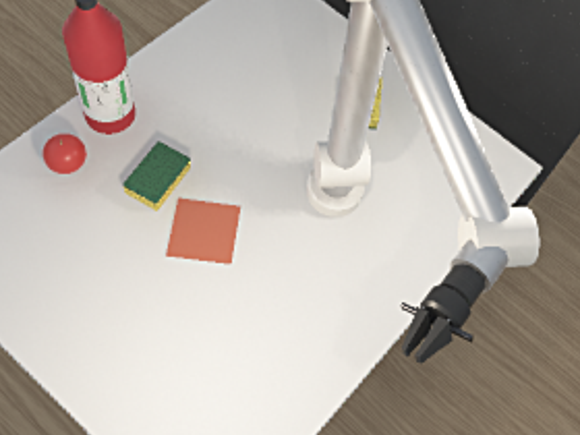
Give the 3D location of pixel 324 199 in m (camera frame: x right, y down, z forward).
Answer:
(0.059, -0.030, 1.351)

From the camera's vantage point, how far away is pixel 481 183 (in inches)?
38.16

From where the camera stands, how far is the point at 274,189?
1392 mm

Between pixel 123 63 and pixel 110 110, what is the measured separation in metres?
0.106

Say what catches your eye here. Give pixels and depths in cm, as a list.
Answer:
- sponge (156, 175): 135.2 cm
- bottle (100, 65): 123.8 cm
- tile (204, 230): 134.4 cm

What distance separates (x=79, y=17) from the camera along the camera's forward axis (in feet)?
3.861

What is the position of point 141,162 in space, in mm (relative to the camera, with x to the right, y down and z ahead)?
(-249, -94, 1360)

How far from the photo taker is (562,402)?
2.008 metres

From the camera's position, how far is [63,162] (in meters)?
1.327

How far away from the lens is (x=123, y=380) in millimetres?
1232

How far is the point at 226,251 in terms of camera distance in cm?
133.1

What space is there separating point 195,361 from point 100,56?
0.489 metres

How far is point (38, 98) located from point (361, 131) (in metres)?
1.384

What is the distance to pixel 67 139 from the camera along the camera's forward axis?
1.334m
